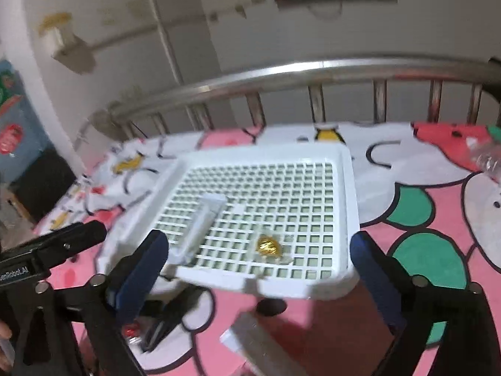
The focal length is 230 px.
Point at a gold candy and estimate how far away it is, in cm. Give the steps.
Location: (267, 245)
Edge pixels: (256, 244), (280, 246)
Size in pixels = √((280 − 256)² + (246 − 244)²) = 24 px
Physical size ≈ 2.7 cm
Depth = focal length × physical size / size in pixels = 230 × 2.7 / 24 = 25.9 cm
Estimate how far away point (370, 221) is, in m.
0.260
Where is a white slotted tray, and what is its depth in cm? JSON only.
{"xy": [296, 190], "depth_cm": 32.5}
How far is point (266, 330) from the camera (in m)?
0.187
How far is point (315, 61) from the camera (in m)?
0.413
